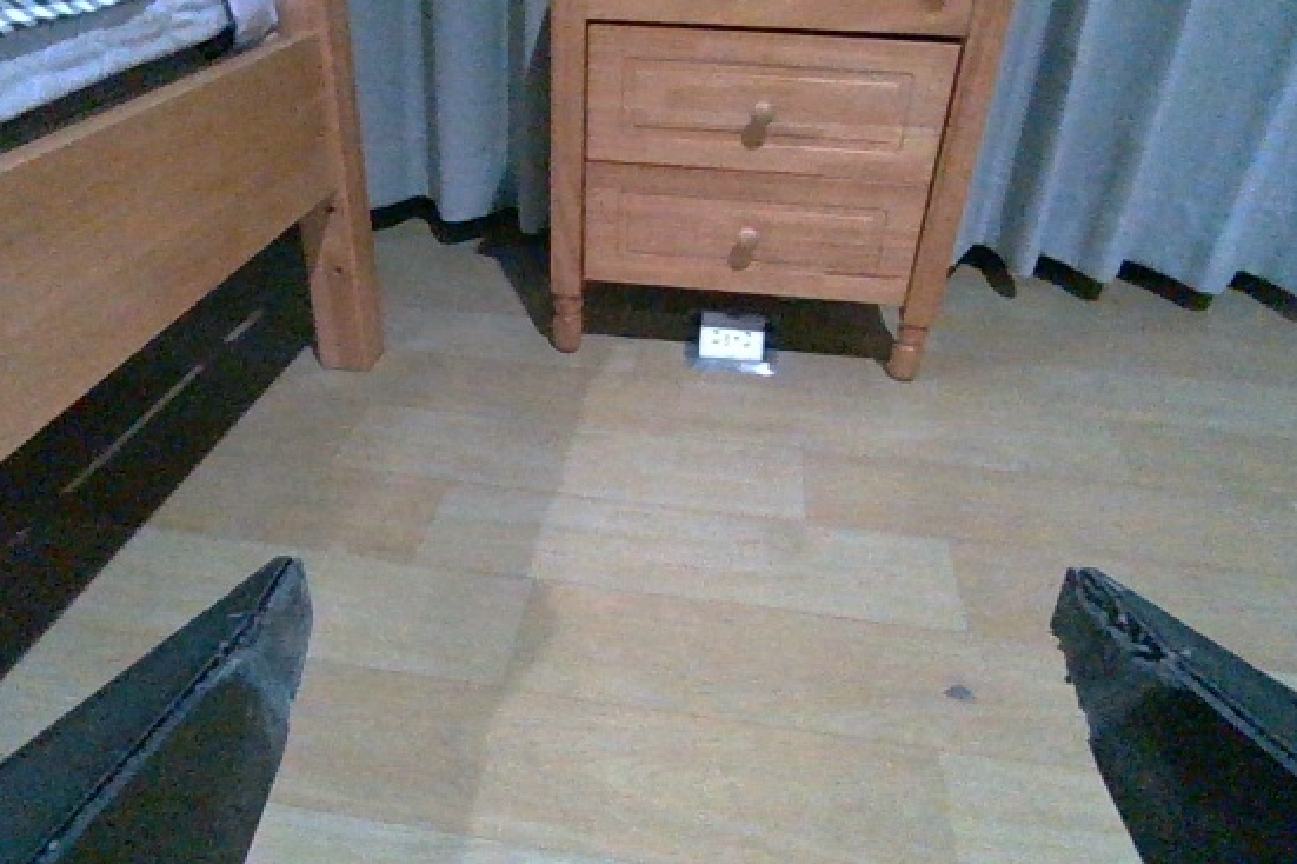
Guess the length of the drawer seen at (x=681, y=95). [millimeters]

Approximately 369 mm.

What's the minimum gripper opening that fits around the drawer seen at (x=681, y=95)? [millimeters]

Approximately 138 mm.

How far is the drawer seen at (x=681, y=95) from me, looking through this camera? [millimeters]

Approximately 992 mm.

